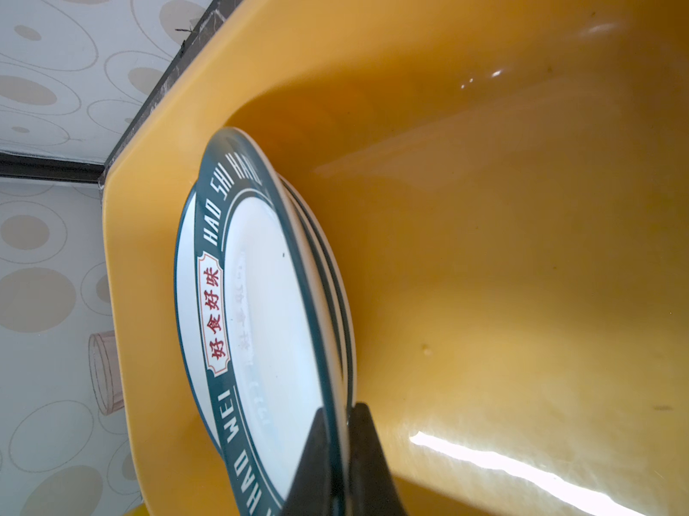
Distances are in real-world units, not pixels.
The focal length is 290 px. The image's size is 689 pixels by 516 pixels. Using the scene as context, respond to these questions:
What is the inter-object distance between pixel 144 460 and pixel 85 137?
1.588ft

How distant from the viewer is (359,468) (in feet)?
0.222

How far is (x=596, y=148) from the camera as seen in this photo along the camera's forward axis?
91 millimetres

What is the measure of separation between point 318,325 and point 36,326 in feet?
2.258

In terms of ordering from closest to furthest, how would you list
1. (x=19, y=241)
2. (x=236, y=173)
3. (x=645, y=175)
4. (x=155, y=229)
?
1. (x=645, y=175)
2. (x=236, y=173)
3. (x=155, y=229)
4. (x=19, y=241)

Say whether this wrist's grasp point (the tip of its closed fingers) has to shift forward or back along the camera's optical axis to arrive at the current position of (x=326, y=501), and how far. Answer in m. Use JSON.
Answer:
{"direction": "back", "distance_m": 0.035}

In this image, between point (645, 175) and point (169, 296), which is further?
point (169, 296)

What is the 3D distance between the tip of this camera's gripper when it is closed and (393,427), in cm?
7.1

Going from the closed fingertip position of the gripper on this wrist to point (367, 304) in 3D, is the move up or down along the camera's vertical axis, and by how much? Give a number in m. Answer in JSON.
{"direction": "up", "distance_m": 0.026}

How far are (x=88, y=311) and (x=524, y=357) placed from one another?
719 mm

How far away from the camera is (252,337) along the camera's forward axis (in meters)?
0.180

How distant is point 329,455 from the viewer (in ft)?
0.234

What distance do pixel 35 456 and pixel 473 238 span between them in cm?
75.0

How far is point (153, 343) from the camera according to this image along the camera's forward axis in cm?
25.0

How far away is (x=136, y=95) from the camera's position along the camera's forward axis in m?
0.385

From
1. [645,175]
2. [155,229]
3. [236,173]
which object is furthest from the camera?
[155,229]

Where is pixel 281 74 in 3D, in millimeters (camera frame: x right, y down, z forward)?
(-24, -67, 112)

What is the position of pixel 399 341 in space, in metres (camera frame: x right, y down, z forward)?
(0.028, 0.039, 0.145)

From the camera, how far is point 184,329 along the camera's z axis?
9.04 inches

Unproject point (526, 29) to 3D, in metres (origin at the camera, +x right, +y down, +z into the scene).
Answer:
(0.059, -0.070, 0.093)

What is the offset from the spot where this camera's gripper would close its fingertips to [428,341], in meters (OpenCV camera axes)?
(0.040, -0.013, 0.041)

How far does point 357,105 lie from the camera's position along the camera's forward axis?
0.130 meters

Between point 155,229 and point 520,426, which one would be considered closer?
point 520,426

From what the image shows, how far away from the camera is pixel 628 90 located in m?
0.085

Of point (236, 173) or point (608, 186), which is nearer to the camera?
point (608, 186)

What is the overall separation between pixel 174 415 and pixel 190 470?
0.146ft

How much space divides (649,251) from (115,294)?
12.41 inches
